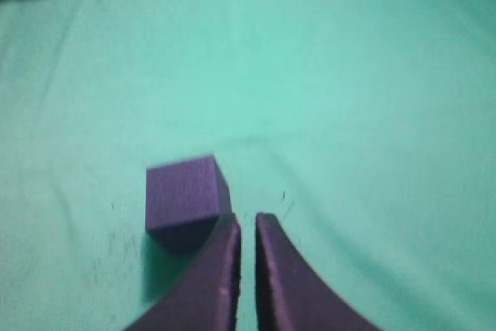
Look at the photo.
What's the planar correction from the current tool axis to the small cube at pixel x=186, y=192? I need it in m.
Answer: Left by 0.041 metres; down by 0.098 metres
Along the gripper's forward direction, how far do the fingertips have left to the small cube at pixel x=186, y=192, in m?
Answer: 0.156 metres
